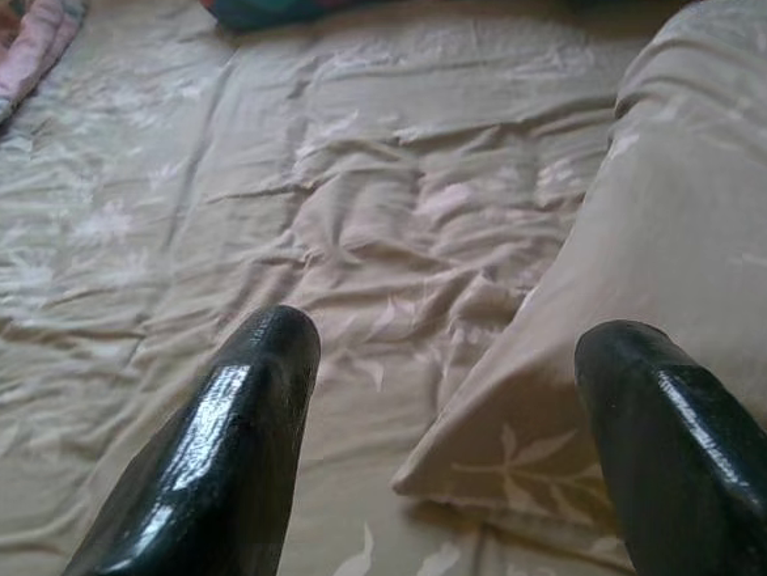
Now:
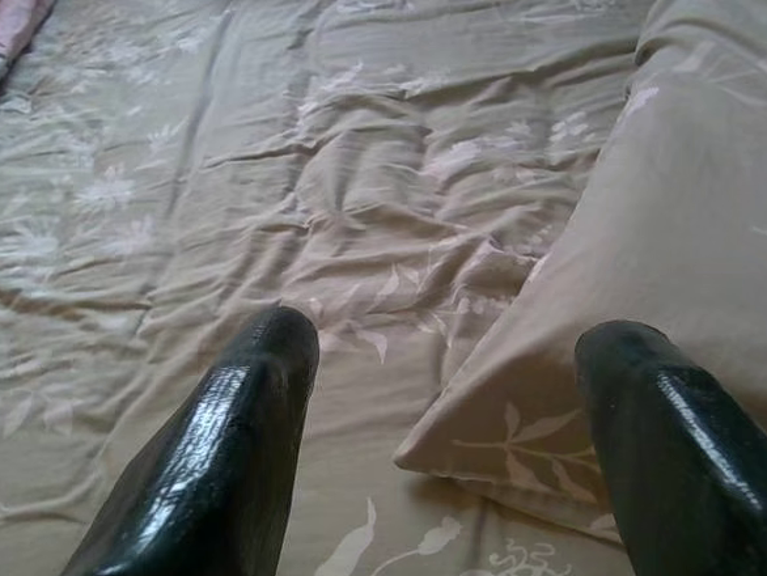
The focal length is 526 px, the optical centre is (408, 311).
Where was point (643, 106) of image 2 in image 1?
[625, 151]
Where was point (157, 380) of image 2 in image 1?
[149, 408]
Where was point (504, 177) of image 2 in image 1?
[495, 216]
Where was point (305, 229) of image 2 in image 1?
[302, 263]
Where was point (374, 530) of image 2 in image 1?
[372, 558]
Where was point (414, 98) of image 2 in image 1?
[408, 144]
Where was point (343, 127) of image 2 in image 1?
[339, 169]
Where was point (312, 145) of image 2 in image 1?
[309, 185]
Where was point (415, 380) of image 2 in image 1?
[411, 407]
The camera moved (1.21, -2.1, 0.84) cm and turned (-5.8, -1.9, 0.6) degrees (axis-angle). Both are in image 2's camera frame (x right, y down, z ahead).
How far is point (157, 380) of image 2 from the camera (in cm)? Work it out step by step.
Same point in image 1: (149, 408)
Lens distortion: small
Without the rotation = (149, 408) rotated by (5.8, 1.9, -0.6) degrees = (174, 355)
Parallax in y = 355 − 380 = -25 px
Pixels from centre = 355 − 311 = 44 px
Depth = (focal length × move down − pixels from centre × move ahead) / parallax = (526 × (-2.1) − 44 × 0.84) / (-25) = (-1104.6 − 36.96) / (-25) = -1141.56 / (-25) = 45.7 cm
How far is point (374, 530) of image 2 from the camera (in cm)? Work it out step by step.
Same point in image 1: (372, 558)
Lens distortion: small
Without the rotation = (372, 558) rotated by (5.8, 1.9, -0.6) degrees = (393, 496)
Parallax in y = 496 − 530 = -34 px
Pixels from centre = 496 − 311 = 185 px
Depth = (focal length × move down − pixels from centre × move ahead) / parallax = (526 × (-2.1) − 185 × 0.84) / (-34) = (-1104.6 − 155.4) / (-34) = -1260 / (-34) = 37.1 cm
